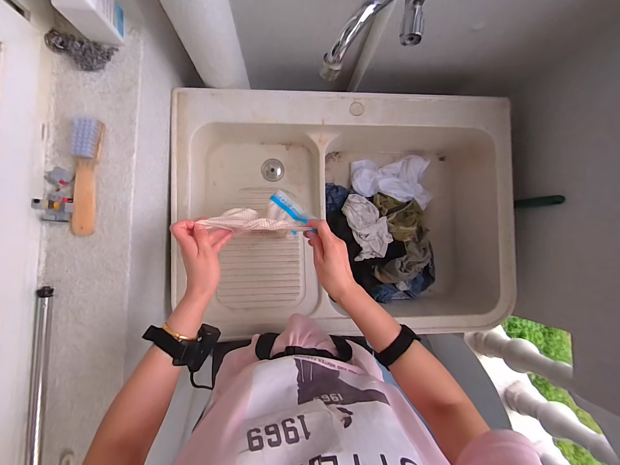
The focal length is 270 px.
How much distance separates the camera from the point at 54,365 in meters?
0.47

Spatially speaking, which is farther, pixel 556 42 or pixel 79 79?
pixel 556 42

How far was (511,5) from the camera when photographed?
54.6 cm

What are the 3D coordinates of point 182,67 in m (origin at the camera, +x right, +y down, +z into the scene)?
(-0.316, -0.409, 0.678)

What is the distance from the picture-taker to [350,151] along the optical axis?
0.85 meters

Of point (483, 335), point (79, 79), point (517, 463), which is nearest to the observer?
point (517, 463)

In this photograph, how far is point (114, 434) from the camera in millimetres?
327

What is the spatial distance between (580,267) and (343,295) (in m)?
0.60

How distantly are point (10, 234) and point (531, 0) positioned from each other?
1.01 metres

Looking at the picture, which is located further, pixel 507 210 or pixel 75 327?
pixel 507 210

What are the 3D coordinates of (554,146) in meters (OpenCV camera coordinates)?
(0.646, -0.228, 0.726)

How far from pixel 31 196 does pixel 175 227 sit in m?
0.25

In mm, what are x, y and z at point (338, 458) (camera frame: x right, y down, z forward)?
(24, 192, 233)

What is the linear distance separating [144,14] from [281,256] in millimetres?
560

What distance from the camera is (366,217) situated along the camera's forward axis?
778 mm

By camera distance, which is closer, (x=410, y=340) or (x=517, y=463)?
(x=517, y=463)

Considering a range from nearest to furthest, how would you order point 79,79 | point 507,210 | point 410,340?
point 410,340 → point 79,79 → point 507,210

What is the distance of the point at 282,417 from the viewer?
280 mm

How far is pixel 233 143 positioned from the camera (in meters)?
0.75

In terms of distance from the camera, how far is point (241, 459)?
0.774ft

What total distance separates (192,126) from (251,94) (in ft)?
0.53

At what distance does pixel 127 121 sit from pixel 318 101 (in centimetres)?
40.7

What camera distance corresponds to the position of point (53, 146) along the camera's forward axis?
0.49 meters
